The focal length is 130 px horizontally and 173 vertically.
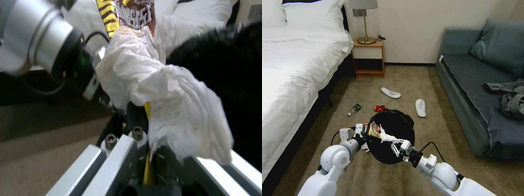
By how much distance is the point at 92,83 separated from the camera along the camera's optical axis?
201mm

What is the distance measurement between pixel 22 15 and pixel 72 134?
2.204 ft

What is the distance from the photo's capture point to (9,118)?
77.3 cm

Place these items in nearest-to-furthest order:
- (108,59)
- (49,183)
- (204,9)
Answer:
1. (108,59)
2. (49,183)
3. (204,9)

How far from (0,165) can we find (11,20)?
0.624 metres

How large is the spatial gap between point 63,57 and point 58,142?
0.630 meters

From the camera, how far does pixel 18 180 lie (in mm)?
510

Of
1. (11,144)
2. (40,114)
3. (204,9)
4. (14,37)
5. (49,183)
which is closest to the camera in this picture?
(14,37)

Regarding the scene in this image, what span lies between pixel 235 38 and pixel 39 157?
29.59 inches

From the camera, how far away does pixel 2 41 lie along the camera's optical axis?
0.165 m

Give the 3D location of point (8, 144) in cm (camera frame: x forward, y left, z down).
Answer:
(63.4, 59.0, 16.5)

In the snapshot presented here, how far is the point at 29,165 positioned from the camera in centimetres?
56.6

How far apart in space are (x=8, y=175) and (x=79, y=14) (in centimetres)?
55.2

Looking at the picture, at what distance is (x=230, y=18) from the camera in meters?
1.337

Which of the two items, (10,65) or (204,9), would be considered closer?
(10,65)

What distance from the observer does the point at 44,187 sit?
502 millimetres

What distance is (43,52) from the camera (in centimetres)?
17.5

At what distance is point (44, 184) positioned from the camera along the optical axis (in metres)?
0.509

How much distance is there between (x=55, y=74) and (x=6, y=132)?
754 mm

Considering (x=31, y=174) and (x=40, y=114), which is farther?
(x=40, y=114)

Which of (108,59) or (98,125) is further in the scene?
(98,125)

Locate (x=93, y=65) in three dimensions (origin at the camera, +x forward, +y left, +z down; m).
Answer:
(0.196, 0.056, -0.038)

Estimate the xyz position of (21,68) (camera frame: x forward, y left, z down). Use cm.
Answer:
(17.9, 15.0, -3.1)
